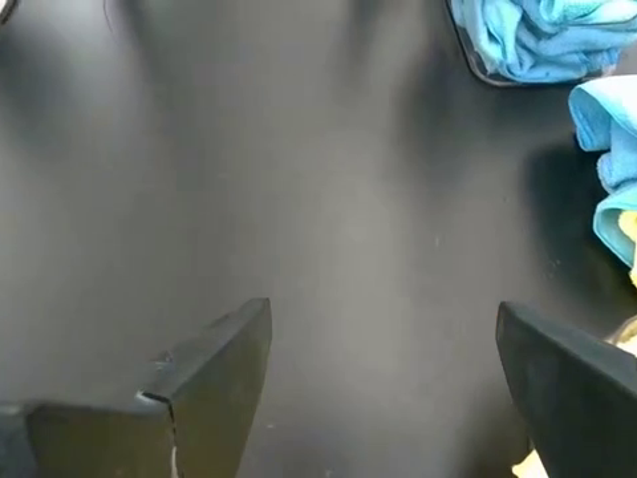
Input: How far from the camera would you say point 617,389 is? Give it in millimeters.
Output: 62 millimeters.
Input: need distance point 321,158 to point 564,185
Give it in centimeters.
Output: 20.3 centimeters.
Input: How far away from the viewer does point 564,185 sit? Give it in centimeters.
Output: 34.2 centimeters.
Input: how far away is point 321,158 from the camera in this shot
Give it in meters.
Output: 0.357 meters.
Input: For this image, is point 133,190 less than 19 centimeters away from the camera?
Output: No.
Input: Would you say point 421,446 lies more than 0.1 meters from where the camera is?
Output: Yes.
